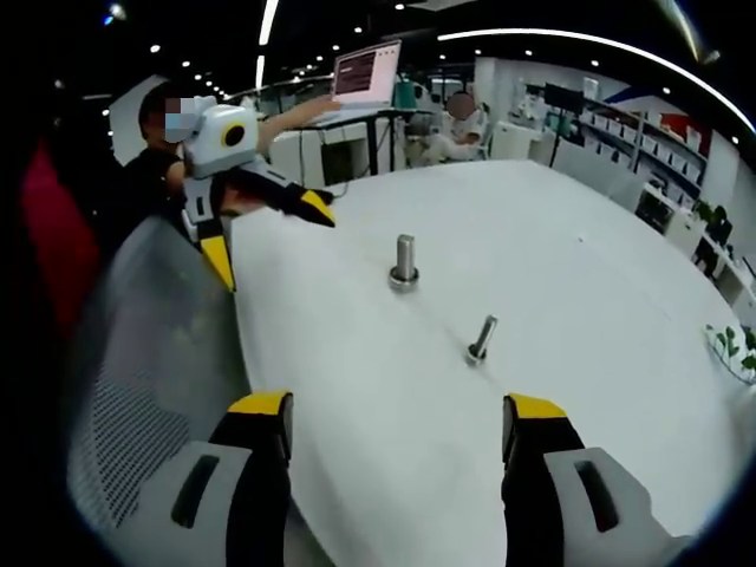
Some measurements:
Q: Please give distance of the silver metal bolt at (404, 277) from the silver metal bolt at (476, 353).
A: About 12.0 cm
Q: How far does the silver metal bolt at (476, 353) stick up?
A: About 6.1 cm
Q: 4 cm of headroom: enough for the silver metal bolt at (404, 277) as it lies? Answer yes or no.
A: No
